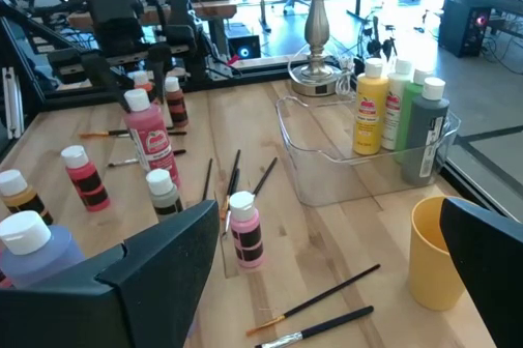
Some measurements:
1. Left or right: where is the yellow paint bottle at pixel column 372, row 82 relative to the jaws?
The yellow paint bottle at pixel column 372, row 82 lies to the gripper's right.
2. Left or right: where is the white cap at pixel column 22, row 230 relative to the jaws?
The white cap at pixel column 22, row 230 lies to the gripper's left.
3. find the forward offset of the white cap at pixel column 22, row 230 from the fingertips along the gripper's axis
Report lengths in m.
Ignoring sideways offset, the white cap at pixel column 22, row 230 is ahead of the fingertips along the gripper's pointing direction by 0.116 m.
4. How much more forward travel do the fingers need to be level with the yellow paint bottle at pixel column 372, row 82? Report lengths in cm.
The fingertips would draw even with the yellow paint bottle at pixel column 372, row 82 after a forward move of 43.2 cm.
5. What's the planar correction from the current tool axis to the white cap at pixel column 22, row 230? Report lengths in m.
The alignment correction needed for the white cap at pixel column 22, row 230 in gripper coordinates is 0.222 m to the left and 0.080 m down.
